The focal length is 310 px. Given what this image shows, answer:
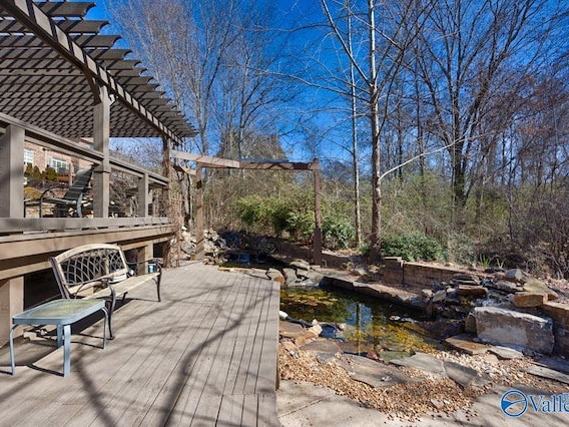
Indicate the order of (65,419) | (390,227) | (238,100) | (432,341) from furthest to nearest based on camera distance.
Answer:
(238,100) > (390,227) > (432,341) > (65,419)

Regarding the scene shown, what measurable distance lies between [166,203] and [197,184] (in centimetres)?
160

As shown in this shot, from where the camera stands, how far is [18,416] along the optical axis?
1.53 meters

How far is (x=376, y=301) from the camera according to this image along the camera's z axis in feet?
19.6

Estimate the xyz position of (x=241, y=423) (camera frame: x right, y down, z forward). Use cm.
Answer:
(-21, 104, 151)

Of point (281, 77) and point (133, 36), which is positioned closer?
point (281, 77)

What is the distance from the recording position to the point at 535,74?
9136 mm

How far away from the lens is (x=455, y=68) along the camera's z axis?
441 inches

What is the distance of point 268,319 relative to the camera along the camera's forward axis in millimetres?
3087

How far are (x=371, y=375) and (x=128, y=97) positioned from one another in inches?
198

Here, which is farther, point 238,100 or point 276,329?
point 238,100

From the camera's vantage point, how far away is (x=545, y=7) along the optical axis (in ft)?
30.4

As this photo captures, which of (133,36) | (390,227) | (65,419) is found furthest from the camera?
(133,36)

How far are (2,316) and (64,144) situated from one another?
1.65 metres

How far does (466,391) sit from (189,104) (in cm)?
1460

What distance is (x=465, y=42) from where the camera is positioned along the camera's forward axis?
1076 centimetres

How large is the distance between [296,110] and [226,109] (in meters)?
8.22

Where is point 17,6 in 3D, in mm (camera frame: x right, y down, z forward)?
(-2269, -1758, 2586)

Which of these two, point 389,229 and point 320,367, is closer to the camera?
point 320,367

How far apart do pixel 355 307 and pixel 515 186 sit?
5.57m

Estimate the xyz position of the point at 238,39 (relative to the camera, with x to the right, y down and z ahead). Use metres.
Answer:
(-2.15, -8.17, 14.35)

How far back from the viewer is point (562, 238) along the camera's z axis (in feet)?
18.1

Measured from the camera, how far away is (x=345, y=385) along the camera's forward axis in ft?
8.34
